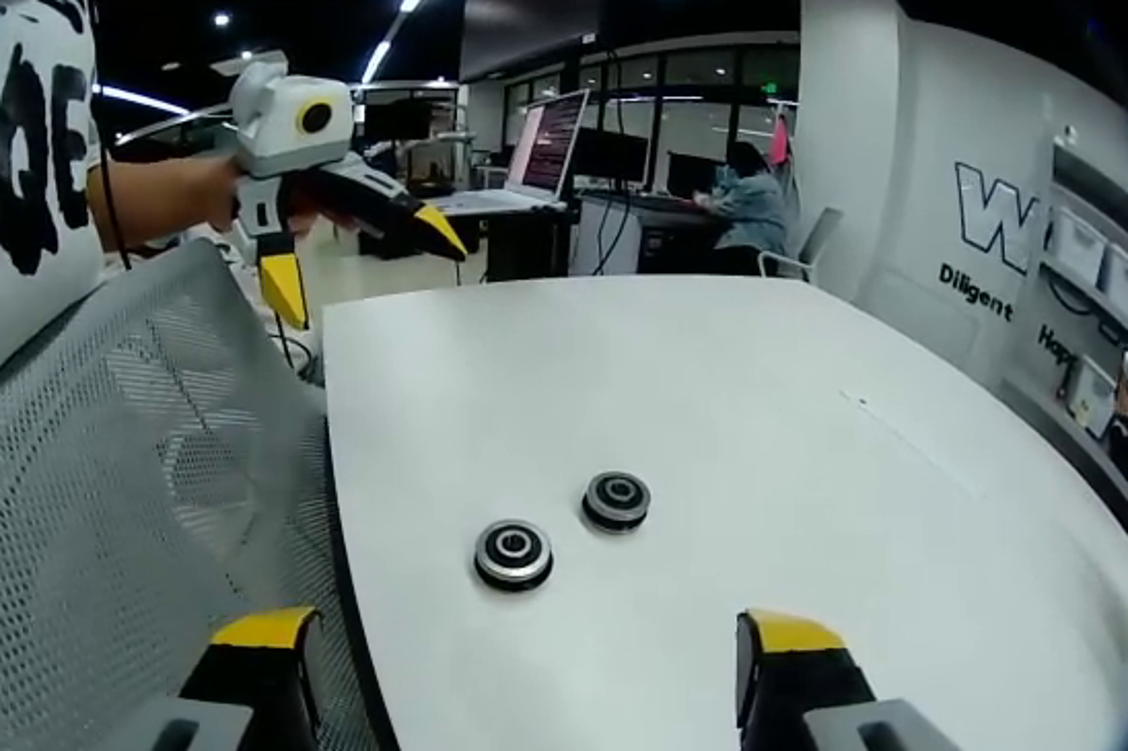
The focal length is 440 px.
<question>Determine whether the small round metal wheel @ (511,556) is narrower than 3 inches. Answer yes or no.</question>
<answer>yes</answer>
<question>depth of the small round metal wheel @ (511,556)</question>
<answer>8.8 inches</answer>
